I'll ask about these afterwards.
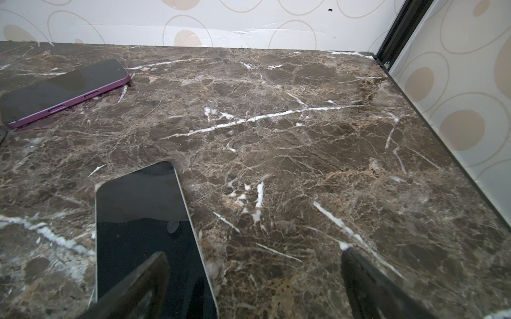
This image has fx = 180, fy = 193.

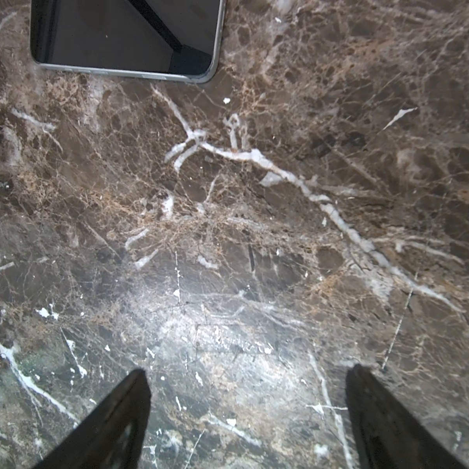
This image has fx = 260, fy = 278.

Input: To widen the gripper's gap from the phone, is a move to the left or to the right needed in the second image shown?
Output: Right
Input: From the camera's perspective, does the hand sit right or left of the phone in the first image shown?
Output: Right
